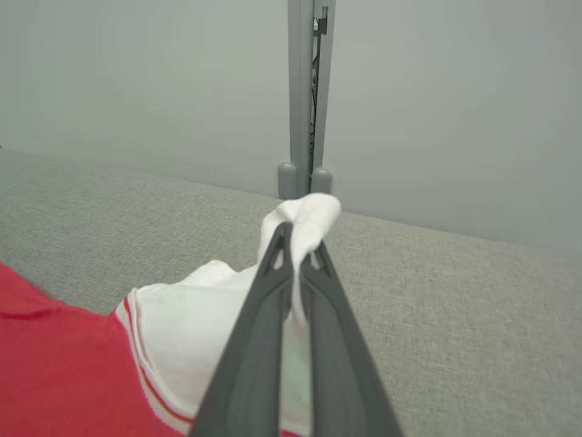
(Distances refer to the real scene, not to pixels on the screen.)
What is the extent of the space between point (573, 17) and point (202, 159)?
0.616 meters

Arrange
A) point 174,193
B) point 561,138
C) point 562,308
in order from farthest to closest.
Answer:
point 561,138 → point 174,193 → point 562,308

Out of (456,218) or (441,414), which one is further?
(456,218)

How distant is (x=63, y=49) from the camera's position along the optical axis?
555mm

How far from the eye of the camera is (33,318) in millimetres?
185

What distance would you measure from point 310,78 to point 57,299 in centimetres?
42.7

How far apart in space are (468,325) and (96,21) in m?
0.687

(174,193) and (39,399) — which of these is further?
(174,193)

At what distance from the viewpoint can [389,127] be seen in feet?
1.536

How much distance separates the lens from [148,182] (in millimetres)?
330

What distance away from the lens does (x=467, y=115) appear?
41.9 centimetres

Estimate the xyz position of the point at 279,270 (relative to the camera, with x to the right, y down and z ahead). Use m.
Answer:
(-0.003, 0.014, 0.081)

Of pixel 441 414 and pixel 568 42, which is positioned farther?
pixel 568 42

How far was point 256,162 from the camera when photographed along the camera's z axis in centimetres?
59.3

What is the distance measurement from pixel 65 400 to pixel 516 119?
0.558m

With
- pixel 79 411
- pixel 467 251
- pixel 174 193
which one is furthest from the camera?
pixel 174 193

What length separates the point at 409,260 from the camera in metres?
0.247

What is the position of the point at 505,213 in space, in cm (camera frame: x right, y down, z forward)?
(37.7, -0.8, 49.9)

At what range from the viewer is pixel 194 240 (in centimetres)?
25.2

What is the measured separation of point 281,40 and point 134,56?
279mm

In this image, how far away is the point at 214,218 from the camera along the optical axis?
277 millimetres

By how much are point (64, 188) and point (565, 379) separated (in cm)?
45.0

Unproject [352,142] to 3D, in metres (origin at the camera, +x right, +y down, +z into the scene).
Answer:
(0.107, -0.131, 0.506)
